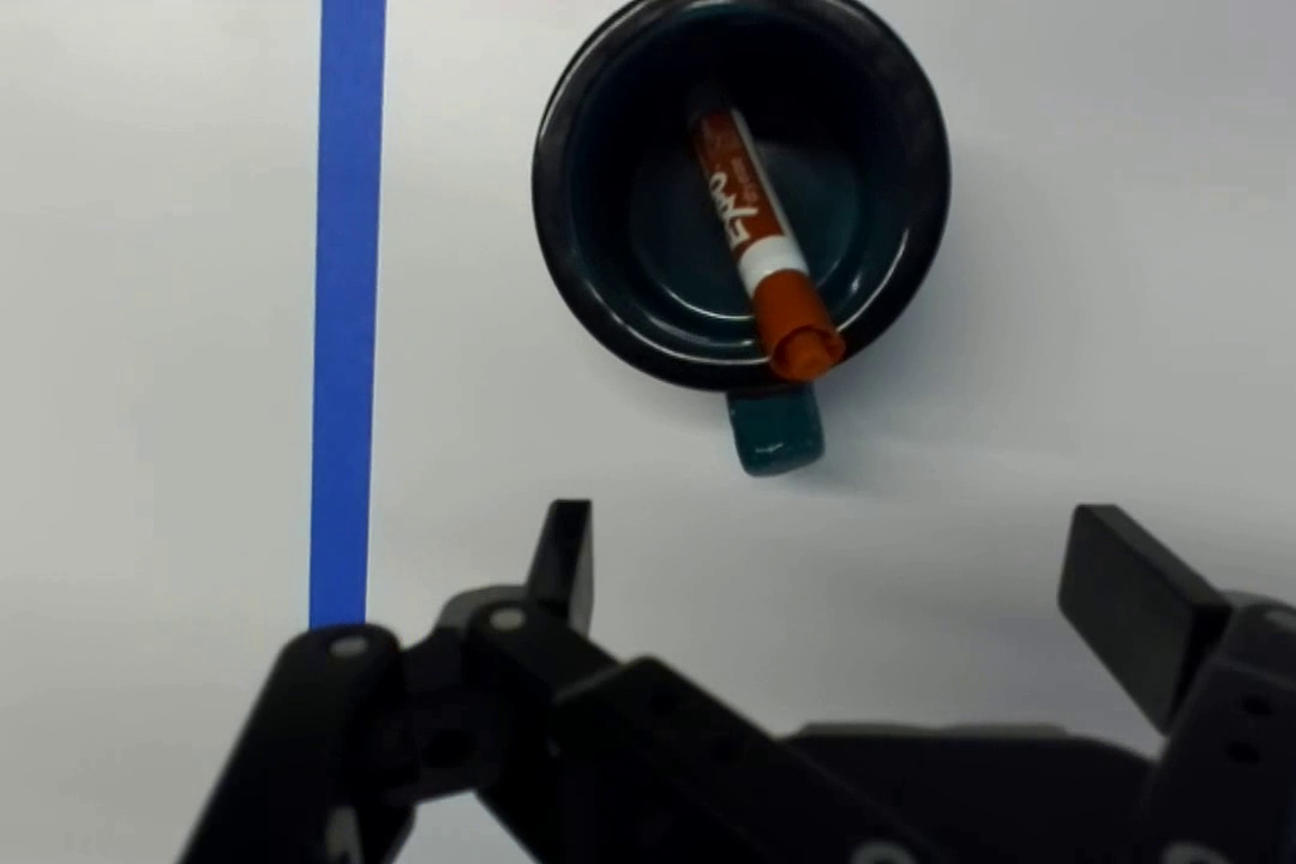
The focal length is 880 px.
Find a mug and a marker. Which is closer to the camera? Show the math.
Mug: pixel (821, 76), depth ≈ 23.9 cm
Marker: pixel (799, 337), depth ≈ 20.9 cm
Compare the depths: 20.9 < 23.9
Answer: marker
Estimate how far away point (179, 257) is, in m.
0.329
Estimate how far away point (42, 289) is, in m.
0.337
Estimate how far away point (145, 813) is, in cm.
38.1
